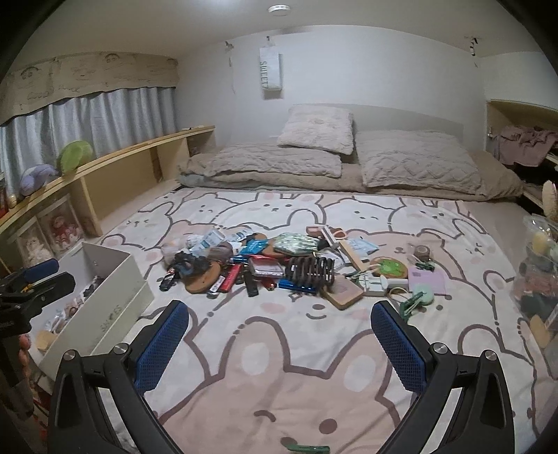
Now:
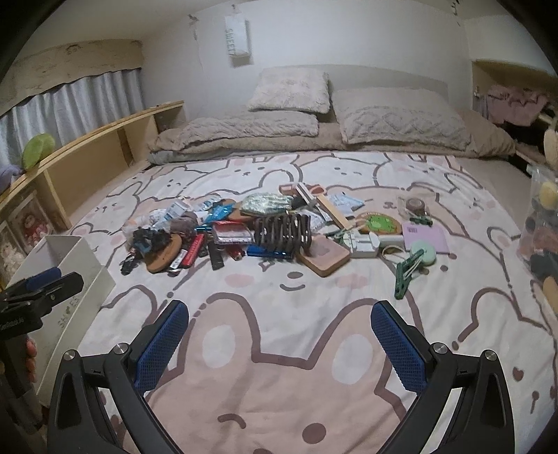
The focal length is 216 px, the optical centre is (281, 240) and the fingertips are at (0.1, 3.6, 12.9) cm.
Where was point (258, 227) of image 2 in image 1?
[290, 264]
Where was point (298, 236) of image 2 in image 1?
[323, 275]
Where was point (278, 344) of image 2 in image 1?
[303, 359]
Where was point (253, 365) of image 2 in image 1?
[284, 374]
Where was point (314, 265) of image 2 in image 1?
[334, 300]
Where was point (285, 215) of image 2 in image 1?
[313, 257]
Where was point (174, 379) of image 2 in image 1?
[216, 383]
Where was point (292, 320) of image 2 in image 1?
[315, 342]
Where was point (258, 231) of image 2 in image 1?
[289, 268]
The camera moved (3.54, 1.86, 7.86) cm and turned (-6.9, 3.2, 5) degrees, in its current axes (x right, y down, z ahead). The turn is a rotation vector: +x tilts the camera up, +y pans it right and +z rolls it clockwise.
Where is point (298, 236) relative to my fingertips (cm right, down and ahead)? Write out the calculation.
In image 1: (323, 275)
Lens distortion: too large to triangulate
Depth ~ 33.7 cm
Right of the camera = (x - centre x) * depth / focal length = (298 - 281) * 33.7 / 216 = 2.7 cm
Down from the camera = (y - centre y) * depth / focal length = (236 - 240) * 33.7 / 216 = -0.6 cm
From the fingertips = (right, down, depth) - fingertips = (2.7, -0.6, 33.7) - (0.1, 3.6, 12.9) = (2.6, -4.2, 20.8) cm
Would the fingertips close on that exact spot? no
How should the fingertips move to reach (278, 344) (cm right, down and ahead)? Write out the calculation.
In image 1: (303, 359)
Lens distortion: too large to triangulate
Depth ~ 23.7 cm
Right of the camera ~ -0.4 cm
Down from the camera ~ 12.3 cm
From the fingertips = (right, down, depth) - fingertips = (-0.4, 12.3, 23.7) - (0.1, 3.6, 12.9) = (-0.5, 8.7, 10.8) cm
Would the fingertips close on that exact spot? no
